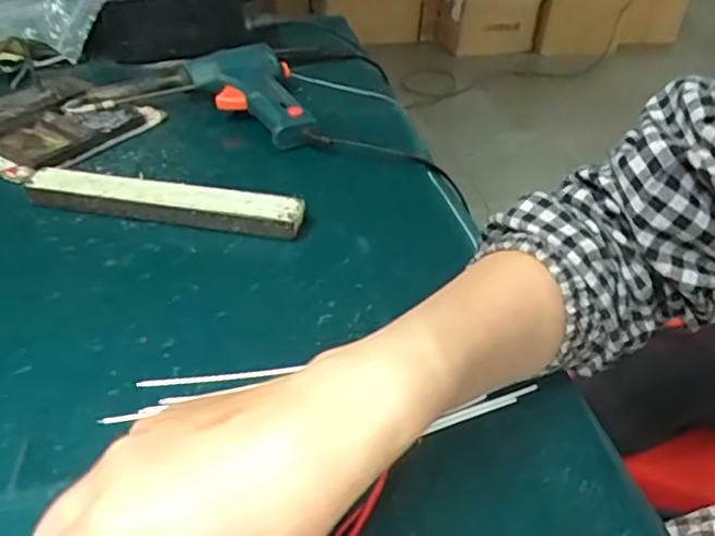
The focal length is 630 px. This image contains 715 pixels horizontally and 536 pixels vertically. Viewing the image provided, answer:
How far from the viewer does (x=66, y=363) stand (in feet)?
1.11

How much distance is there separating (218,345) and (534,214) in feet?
0.61

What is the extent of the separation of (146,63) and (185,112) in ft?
0.43

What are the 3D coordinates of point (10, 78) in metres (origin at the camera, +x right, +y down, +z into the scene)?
(-0.343, -0.188, 0.623)

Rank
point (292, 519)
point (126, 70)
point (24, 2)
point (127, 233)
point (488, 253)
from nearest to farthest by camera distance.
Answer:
1. point (292, 519)
2. point (488, 253)
3. point (127, 233)
4. point (24, 2)
5. point (126, 70)

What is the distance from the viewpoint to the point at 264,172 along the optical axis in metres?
0.50

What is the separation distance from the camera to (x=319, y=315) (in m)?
0.38

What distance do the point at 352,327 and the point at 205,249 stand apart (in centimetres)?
12.5

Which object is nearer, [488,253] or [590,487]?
[590,487]

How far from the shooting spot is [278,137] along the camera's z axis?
20.65 inches

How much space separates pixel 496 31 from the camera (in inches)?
103.22

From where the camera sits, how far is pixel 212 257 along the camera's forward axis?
0.43 metres

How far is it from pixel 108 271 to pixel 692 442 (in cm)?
56.4

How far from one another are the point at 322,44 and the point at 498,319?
1.664 ft

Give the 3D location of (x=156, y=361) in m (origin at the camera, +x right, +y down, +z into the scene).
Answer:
(-0.110, 0.051, 0.345)

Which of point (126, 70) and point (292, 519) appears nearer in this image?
point (292, 519)

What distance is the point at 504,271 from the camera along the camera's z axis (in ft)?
0.99

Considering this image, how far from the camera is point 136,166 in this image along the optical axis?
1.678 feet

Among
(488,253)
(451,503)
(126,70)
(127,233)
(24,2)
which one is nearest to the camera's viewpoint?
(451,503)

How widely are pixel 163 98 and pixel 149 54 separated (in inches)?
4.81

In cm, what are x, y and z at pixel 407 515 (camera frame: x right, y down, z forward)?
(2.2, 10.9, 27.7)

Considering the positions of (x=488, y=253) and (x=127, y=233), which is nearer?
(x=488, y=253)

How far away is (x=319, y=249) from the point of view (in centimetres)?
42.9
